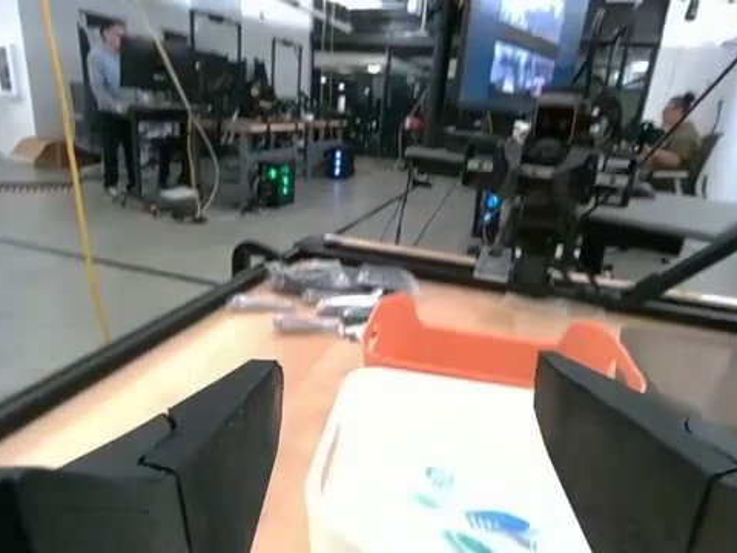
State the distance between the gripper fingertips and the white rounded plastic tray located at column 424, row 429.
247 mm
Project the fingertip-to-orange tray located at column 404, row 344 vector onto the approach axis: how long is it?
324 mm
